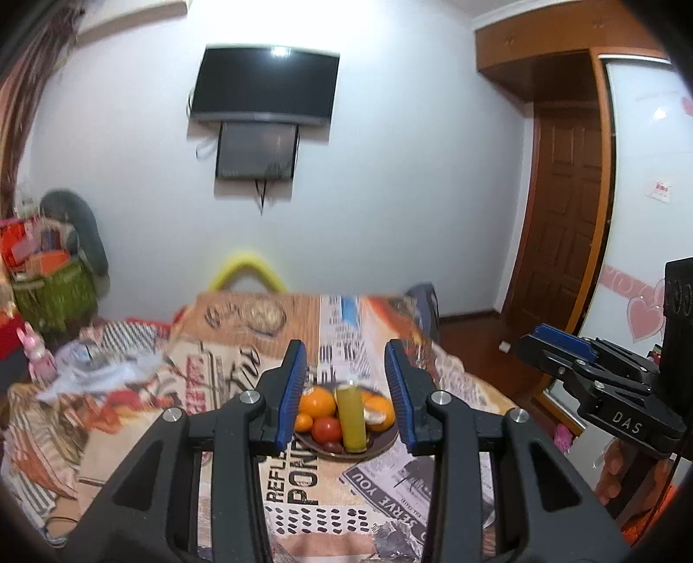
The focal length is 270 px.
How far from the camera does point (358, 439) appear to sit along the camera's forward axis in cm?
33.7

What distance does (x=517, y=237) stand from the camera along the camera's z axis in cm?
194.9

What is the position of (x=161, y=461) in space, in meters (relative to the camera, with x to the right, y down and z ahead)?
(-0.050, 0.049, 0.046)

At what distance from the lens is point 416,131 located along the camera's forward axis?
55.92 inches

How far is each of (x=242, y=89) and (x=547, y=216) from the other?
2243 millimetres

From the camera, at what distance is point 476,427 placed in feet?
0.199

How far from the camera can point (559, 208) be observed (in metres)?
1.515

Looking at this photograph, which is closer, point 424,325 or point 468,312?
point 424,325

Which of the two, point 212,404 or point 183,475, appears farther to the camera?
point 212,404

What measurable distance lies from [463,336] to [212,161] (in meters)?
2.054

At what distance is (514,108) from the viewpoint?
5.173 feet

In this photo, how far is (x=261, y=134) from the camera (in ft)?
3.612

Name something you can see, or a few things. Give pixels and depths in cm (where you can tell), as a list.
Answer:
- wooden door (563, 208): 148.0 cm
- tall yellow-green stalk (352, 418): 34.3 cm
- dark plate (383, 442): 36.7 cm
- TV (264, 89): 102.0 cm
- green basket (54, 290)
- red tomato (326, 429): 35.1 cm

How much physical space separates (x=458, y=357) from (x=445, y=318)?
439 mm

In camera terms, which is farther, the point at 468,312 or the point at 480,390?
the point at 468,312

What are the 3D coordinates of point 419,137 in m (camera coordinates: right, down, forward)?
(0.443, -0.878, 1.437)

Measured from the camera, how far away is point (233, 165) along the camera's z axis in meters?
1.111

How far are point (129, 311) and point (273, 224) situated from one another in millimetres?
1046
